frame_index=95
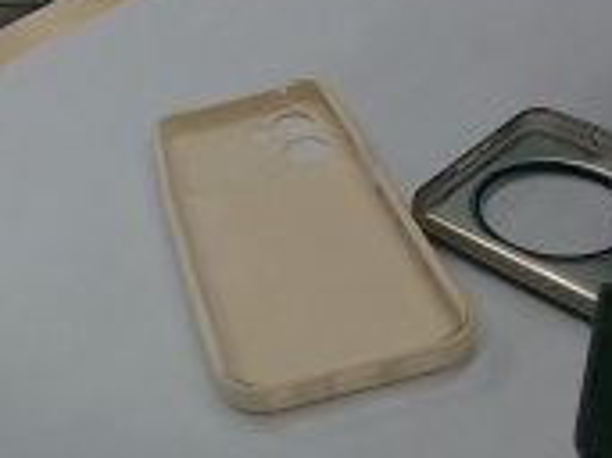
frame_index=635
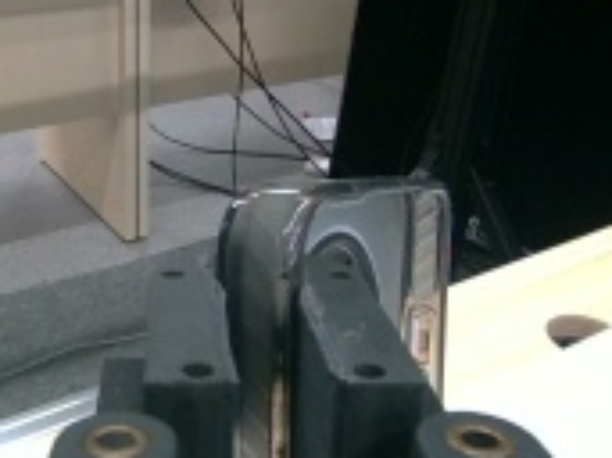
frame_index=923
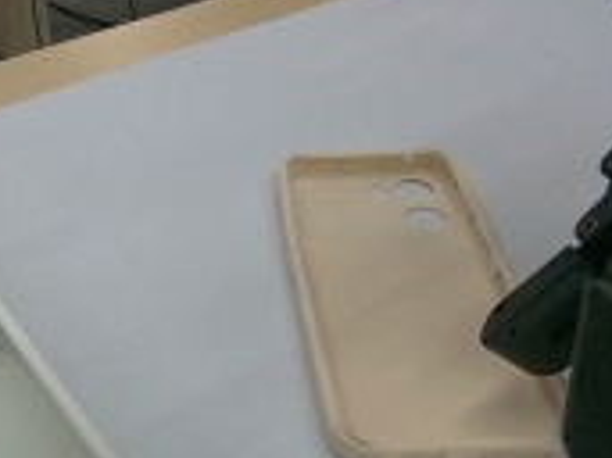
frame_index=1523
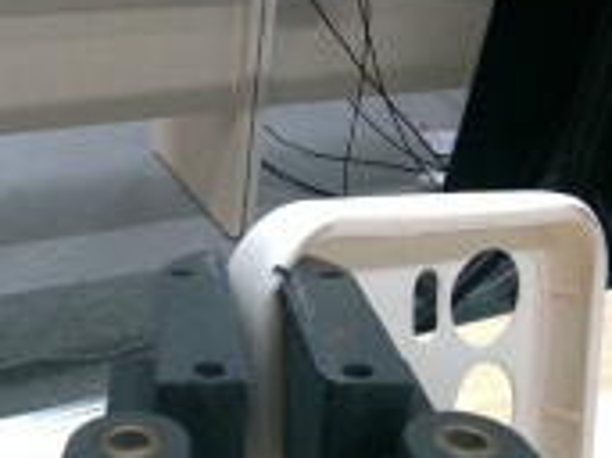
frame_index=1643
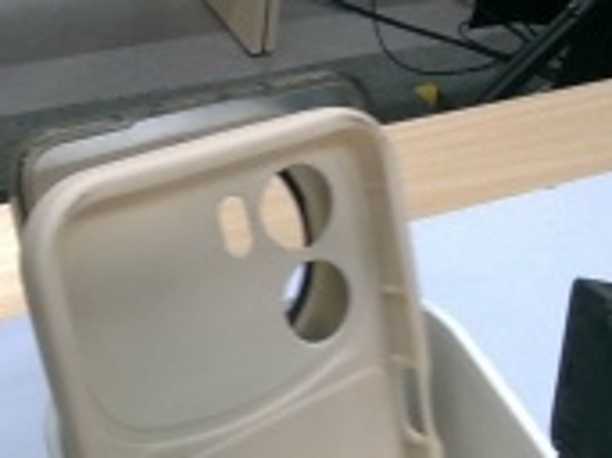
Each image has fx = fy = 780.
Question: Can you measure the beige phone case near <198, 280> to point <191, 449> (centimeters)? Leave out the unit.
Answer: 3.4

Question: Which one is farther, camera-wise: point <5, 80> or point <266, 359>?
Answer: point <5, 80>

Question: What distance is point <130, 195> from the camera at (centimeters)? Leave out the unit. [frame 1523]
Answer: 199.6

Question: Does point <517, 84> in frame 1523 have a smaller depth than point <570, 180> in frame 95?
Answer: no

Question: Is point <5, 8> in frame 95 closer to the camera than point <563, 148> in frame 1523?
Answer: no

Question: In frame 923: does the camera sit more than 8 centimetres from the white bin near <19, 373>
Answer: yes

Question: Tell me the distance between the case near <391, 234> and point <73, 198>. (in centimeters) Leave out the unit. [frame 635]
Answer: 195.0

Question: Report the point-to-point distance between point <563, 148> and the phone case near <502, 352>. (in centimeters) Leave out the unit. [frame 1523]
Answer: 142.2

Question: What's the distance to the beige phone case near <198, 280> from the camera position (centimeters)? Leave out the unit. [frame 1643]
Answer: 14.8

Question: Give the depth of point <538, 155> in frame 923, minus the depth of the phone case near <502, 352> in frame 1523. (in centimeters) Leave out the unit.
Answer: 22.5

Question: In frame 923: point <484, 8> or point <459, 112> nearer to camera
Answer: point <459, 112>

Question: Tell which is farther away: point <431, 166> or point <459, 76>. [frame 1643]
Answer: point <459, 76>

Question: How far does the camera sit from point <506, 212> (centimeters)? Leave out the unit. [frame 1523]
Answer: 15.5

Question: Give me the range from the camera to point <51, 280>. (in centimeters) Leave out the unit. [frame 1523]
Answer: 162.1

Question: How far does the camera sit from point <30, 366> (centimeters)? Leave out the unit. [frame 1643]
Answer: 27.6

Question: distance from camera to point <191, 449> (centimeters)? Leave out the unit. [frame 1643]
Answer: 15.1

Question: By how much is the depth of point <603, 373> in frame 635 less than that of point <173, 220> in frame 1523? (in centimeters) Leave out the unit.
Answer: 146.0

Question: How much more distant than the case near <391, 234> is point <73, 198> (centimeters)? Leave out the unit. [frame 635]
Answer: 184.8

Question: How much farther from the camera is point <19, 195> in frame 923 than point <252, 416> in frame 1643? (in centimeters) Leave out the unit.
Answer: 18.5

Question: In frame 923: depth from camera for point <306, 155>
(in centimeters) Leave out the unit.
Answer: 36.8

